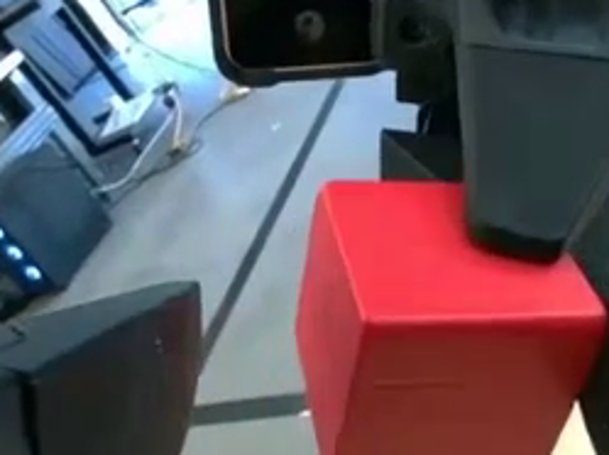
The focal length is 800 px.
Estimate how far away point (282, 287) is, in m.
2.55
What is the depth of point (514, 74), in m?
0.12
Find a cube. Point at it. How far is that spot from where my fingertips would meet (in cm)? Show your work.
Where the fingertips would meet: at (377, 316), depth ≈ 11.0 cm
Cube: at (443, 338), depth ≈ 9.0 cm
Forward = object depth − fingertip depth = 9.0 − 11.0 = -2.0 cm
Right of the fingertips ≈ 0.6 cm
Down from the fingertips ≈ -0.1 cm
Straight-line distance = √(forward² + right² + down²) = √((-2.0)² + 0.6² + (-0.1)²) = 2.1 cm
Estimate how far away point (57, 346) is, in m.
0.07
